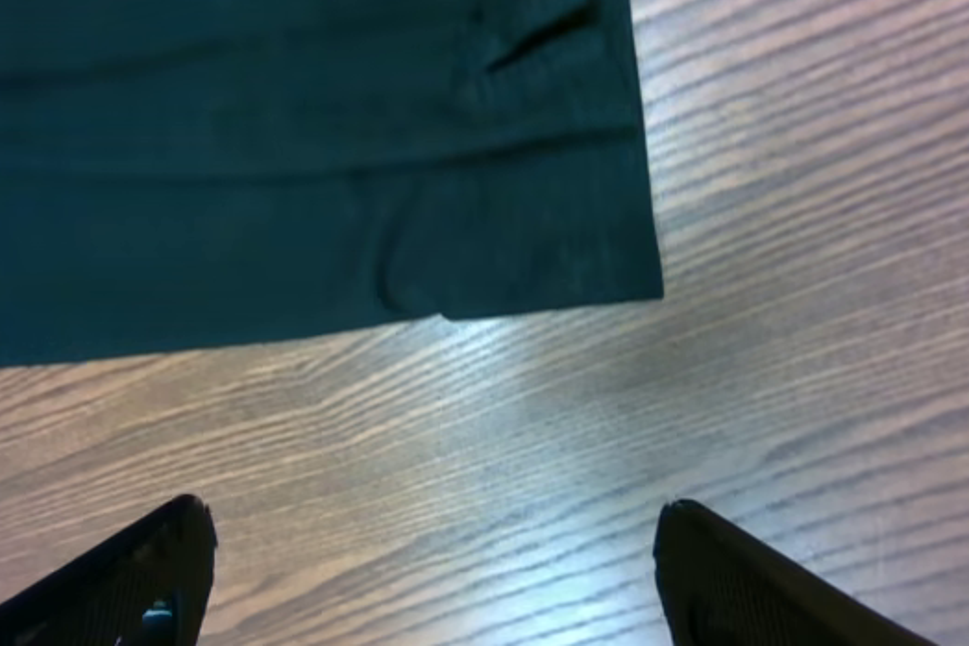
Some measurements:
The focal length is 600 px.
the fabric located at (176, 163) sideways distance from gripper - Left by 11.6 cm
TCP vertical move in camera frame for the fabric located at (176, 163) - Up
the fabric located at (176, 163) along-axis offset from the fingertips - 19.9 cm
